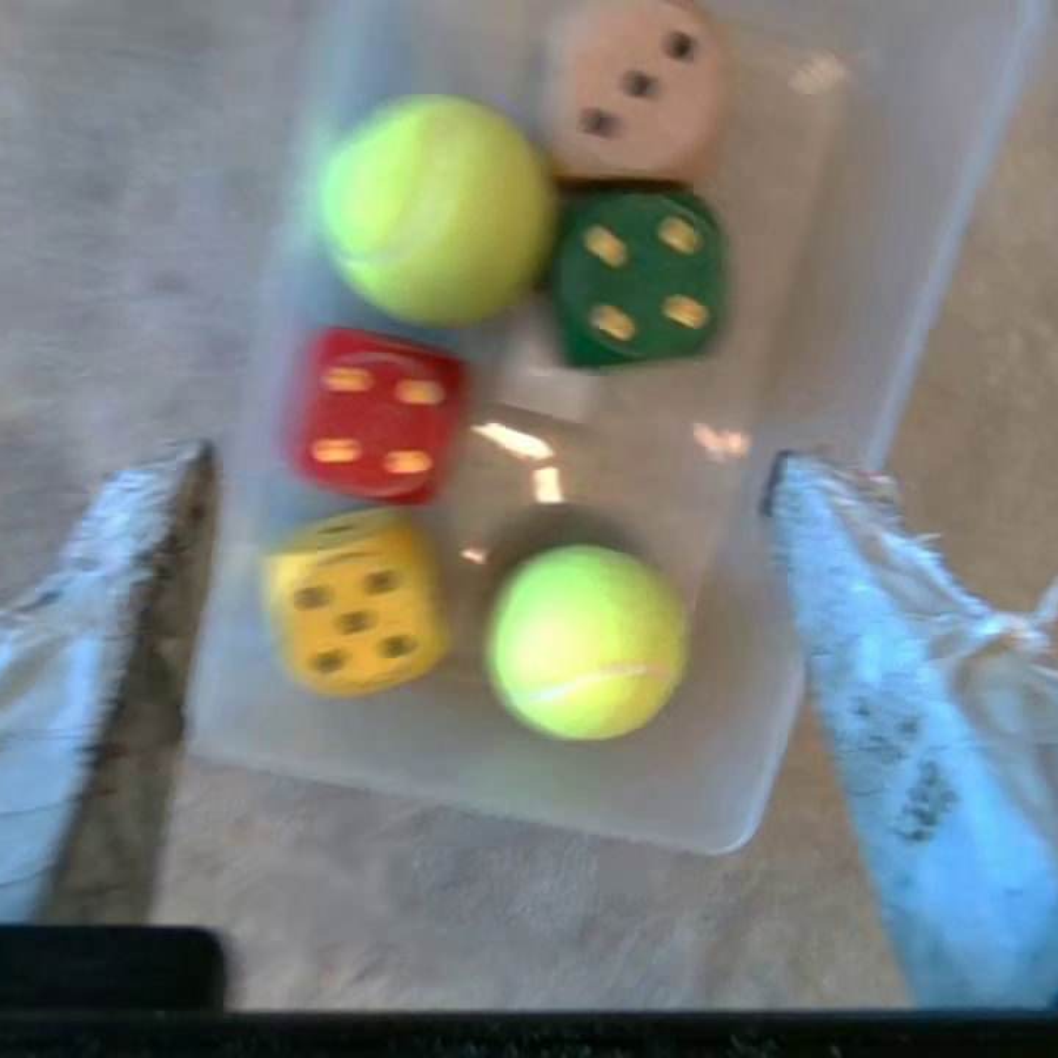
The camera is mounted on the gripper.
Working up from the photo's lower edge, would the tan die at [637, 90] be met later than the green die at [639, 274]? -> Yes
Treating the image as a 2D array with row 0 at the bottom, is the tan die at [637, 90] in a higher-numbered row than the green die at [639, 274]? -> Yes
